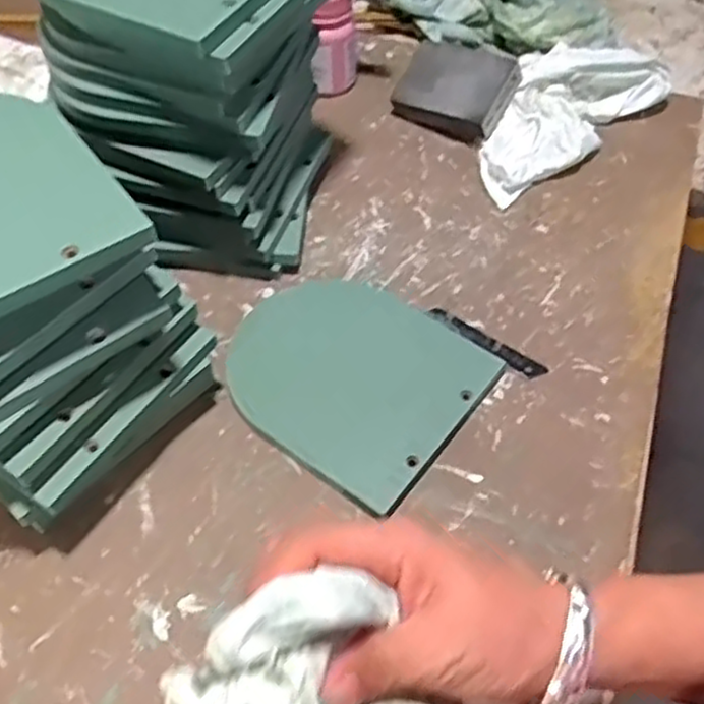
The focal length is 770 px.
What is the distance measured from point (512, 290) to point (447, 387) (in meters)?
0.118

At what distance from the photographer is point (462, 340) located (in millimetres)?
573

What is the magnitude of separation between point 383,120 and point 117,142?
290mm

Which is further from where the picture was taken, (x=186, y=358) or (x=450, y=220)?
(x=450, y=220)

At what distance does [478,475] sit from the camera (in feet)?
1.673

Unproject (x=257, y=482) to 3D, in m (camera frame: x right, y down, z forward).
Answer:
(-0.063, 0.087, 0.508)

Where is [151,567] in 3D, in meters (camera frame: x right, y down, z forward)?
(-0.125, 0.134, 0.475)

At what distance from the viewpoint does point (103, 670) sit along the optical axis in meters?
0.440

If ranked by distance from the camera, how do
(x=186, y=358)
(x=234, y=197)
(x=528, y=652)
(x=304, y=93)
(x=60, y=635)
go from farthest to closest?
(x=304, y=93) > (x=234, y=197) > (x=186, y=358) > (x=60, y=635) > (x=528, y=652)

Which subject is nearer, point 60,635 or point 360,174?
point 60,635

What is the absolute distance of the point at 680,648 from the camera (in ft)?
0.986

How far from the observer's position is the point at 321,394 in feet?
1.764

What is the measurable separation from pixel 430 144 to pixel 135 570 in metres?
0.464

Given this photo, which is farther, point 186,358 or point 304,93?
point 304,93

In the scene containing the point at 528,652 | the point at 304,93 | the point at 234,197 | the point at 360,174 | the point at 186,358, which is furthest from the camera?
the point at 360,174

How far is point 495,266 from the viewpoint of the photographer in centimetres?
62.5

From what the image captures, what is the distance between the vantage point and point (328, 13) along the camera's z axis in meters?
0.702

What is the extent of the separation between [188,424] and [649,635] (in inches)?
13.32

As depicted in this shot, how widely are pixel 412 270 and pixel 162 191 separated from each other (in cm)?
20.4

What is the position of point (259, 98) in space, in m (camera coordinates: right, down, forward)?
(-0.063, -0.173, 0.523)

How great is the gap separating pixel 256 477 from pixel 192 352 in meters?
0.093

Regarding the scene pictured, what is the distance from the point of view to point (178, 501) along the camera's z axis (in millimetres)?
503

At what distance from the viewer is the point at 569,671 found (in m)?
0.290
